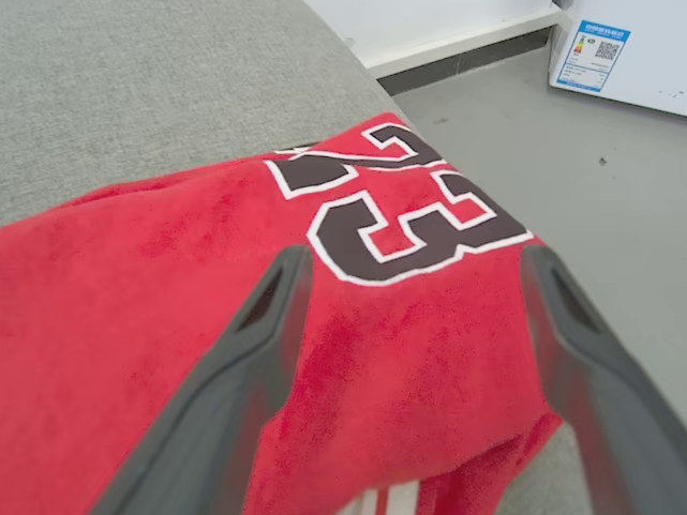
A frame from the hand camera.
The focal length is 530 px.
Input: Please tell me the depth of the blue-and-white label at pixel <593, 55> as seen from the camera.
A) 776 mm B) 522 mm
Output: A
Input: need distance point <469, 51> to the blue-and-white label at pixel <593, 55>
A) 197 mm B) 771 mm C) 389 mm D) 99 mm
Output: A
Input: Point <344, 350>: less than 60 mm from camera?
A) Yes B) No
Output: B
